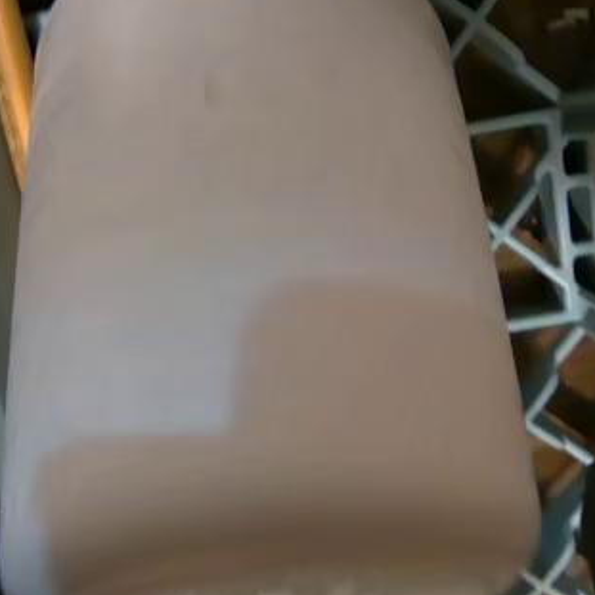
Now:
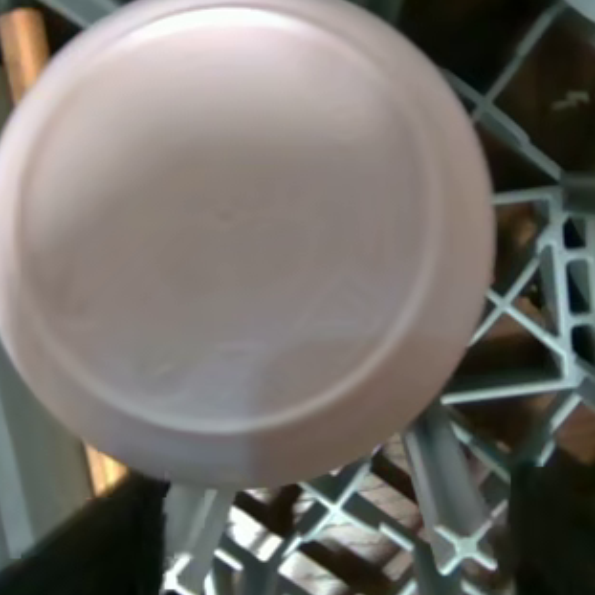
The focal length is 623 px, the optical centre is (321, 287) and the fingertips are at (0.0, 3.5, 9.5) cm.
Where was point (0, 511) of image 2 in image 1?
out of view
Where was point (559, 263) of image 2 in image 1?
[559, 190]
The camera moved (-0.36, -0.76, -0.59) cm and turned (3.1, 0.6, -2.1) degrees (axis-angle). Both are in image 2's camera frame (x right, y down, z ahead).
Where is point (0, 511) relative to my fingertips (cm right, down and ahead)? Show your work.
Same point in image 1: out of view, so can't triangulate
Depth by eye ≈ 13.9 cm
Right of the camera = (x − centre x) × depth / focal length = (0 − 321) × 13.9 / 623 = -7.2 cm
Down from the camera = (y − centre y) × depth / focal length = (511 − 287) × 13.9 / 623 = 5.0 cm
Offset = (right, down, depth) − fingertips = (-7.2, 5.0, 13.9) − (0.0, 3.5, 9.5) = (-7.2, 1.5, 4.4) cm
Is that point where the fingertips would close? no
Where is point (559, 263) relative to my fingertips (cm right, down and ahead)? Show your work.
Same point in image 1: (559, 190)
Lens distortion: small
Corrected for the turn = (559, 190) rotated by (-3.1, -0.6, 2.1) degrees = (553, 233)
Parallax in y = 233 − 263 = -30 px
Pixels from centre = 233 − 287 = -54 px
Depth = (focal length × move down − pixels from centre × move ahead) / parallax = (623 × (-0.76) − (-54) × (-0.59)) / (-30) = (-473.48 − 31.86) / (-30) = -505.34 / (-30) = 16.8 cm
Right of the camera = (x − centre x) × depth / focal length = (559 − 321) × 16.8 / 623 = 6.4 cm
Down from the camera = (y − centre y) × depth / focal length = (263 − 287) × 16.8 / 623 = -0.6 cm
Offset = (right, down, depth) − fingertips = (6.4, -0.6, 16.8) − (0.0, 3.5, 9.5) = (6.4, -4.1, 7.3) cm
Is that point where the fingertips would close? no
